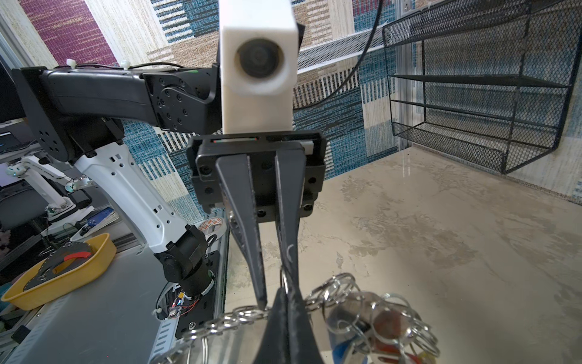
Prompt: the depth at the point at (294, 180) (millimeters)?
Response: Somewhere near 126 mm.

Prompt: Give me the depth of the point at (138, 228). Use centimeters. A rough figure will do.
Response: Maybe 38 cm.

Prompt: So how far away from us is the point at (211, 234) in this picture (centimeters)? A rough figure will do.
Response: Estimated at 61 cm.

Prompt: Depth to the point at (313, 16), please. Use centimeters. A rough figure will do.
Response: That's 60 cm.

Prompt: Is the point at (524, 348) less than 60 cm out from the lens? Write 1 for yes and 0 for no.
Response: 1

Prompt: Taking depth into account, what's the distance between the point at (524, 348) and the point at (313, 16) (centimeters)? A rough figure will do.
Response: Approximately 76 cm.

